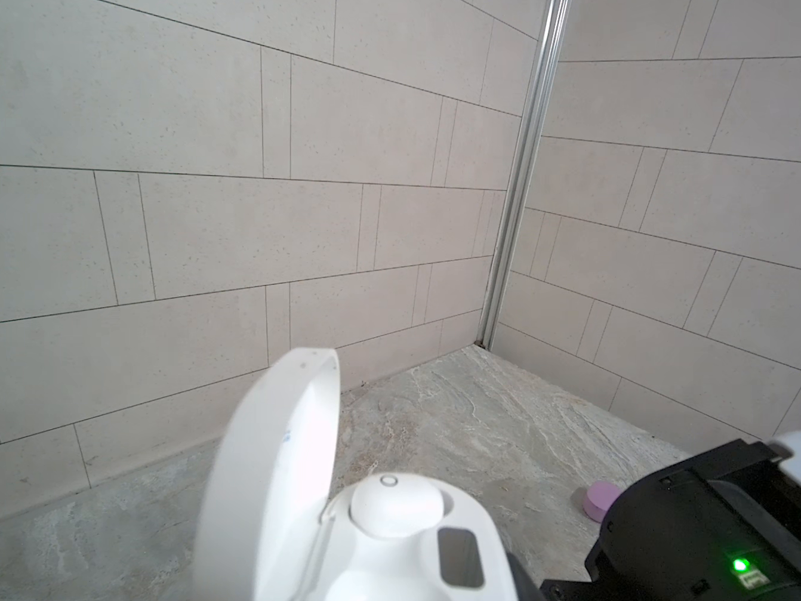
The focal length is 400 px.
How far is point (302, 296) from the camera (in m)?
0.617
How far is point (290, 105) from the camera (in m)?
0.502
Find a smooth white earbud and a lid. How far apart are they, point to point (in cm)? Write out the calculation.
Smooth white earbud: at (396, 503), depth ≈ 8.4 cm
Lid: at (268, 483), depth ≈ 6.7 cm
Offset in the image plane ≈ 2.3 cm
Depth offset = 8.4 − 6.7 = 1.7 cm
Distance = √(offset in the image plane² + depth offset²) = √(2.3² + 1.7²) = 2.9 cm
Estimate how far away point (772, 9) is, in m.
0.562
